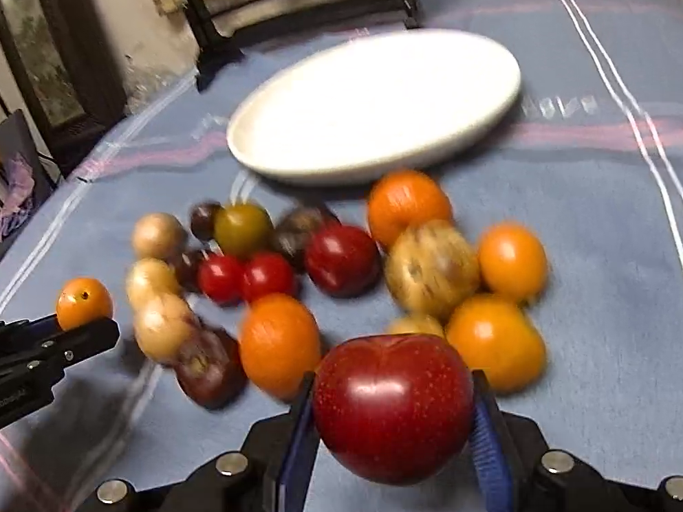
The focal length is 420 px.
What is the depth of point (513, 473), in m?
0.07
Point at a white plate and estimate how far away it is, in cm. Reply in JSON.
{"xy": [366, 108], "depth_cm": 36.2}
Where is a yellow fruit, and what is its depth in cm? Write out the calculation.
Location: (492, 335)
Opposite edges: (464, 302), (531, 382)
Apparent span = √((531 − 464)² + (382 − 302)²) = 104 px
Real span ≈ 4.2 cm
Distance = focal length × real span ÷ apparent span = 420 × 4.2 ÷ 104 = 17.0 cm
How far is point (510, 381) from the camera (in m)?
0.16
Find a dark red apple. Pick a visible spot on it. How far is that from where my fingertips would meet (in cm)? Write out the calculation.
Where the fingertips would meet: pixel (400, 393), depth ≈ 12.9 cm
Dark red apple: pixel (342, 263), depth ≈ 21.0 cm
Ahead = object depth − fingertip depth = 21.0 − 12.9 = 8.1 cm
Right of the fingertips ≈ -2.8 cm
Down from the fingertips ≈ -4.3 cm
Distance = √(ahead² + right² + down²) = √(8.1² + (-2.8)² + (-4.3)²) = 9.6 cm
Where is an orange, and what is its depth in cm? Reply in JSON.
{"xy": [278, 337], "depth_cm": 17.1}
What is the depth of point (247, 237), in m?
0.24
